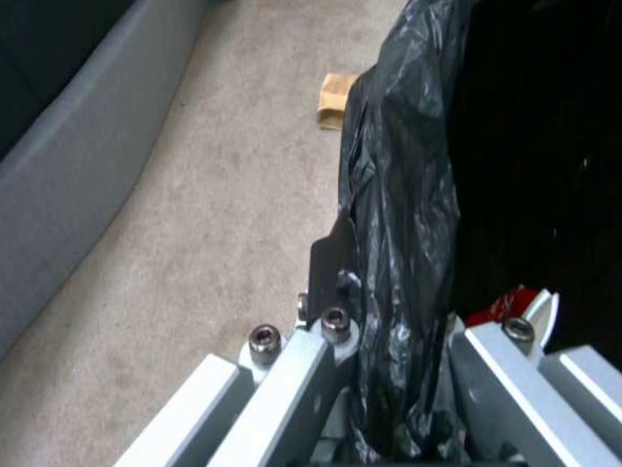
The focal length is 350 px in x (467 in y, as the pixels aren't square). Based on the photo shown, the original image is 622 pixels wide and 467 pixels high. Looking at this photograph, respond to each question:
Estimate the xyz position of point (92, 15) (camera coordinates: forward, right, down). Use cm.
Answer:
(63.3, -39.7, -29.7)

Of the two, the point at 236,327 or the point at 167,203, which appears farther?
the point at 167,203

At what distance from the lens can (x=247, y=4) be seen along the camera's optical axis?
105.0 cm

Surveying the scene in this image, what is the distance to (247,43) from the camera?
926 mm

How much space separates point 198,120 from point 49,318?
0.41m

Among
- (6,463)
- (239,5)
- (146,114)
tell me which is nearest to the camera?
(6,463)

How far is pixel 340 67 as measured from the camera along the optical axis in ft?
2.56

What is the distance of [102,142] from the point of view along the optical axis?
24.99 inches

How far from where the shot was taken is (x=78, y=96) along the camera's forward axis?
0.59 m

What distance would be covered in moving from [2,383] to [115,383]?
0.20 m

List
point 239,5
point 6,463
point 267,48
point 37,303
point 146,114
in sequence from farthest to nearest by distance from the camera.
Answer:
point 239,5
point 267,48
point 146,114
point 37,303
point 6,463

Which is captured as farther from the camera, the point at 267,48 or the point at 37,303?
the point at 267,48

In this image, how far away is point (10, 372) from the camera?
1.766ft

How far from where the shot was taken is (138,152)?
723 millimetres

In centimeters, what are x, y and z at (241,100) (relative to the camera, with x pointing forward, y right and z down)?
(79.4, -15.9, -22.8)

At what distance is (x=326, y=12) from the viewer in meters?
0.93

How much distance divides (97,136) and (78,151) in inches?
1.62

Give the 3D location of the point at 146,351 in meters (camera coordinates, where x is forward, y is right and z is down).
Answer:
(0.503, -0.239, 0.129)

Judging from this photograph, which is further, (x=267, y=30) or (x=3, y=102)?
(x=267, y=30)

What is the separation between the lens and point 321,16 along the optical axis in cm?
92.3

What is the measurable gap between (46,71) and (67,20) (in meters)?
0.08

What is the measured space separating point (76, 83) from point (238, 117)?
29.4cm

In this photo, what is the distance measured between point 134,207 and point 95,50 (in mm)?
225
